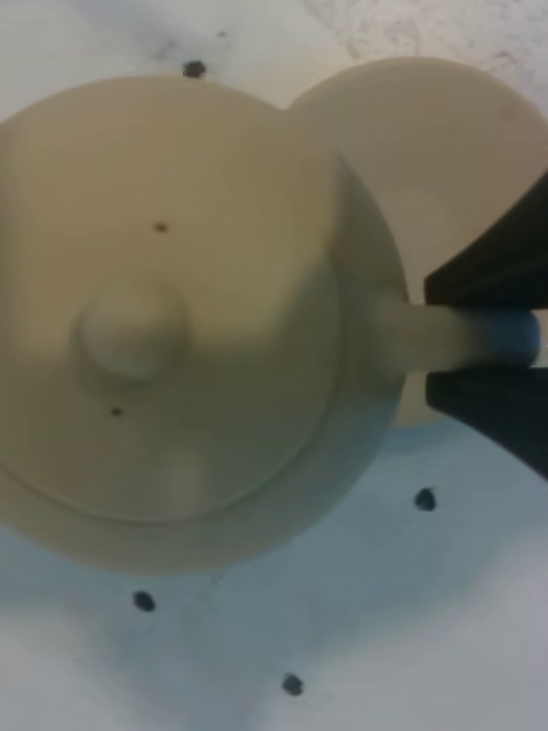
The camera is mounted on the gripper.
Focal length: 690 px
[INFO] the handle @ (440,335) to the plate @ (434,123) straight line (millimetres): 119
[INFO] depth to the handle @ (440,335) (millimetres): 105
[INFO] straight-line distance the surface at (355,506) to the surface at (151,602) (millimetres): 73
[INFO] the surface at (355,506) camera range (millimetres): 229
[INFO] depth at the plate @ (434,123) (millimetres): 202
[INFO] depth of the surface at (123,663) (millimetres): 229
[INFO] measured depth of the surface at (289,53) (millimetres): 202
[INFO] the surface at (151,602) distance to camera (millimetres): 226
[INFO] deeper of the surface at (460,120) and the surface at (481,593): surface at (481,593)
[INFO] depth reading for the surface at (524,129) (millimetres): 207
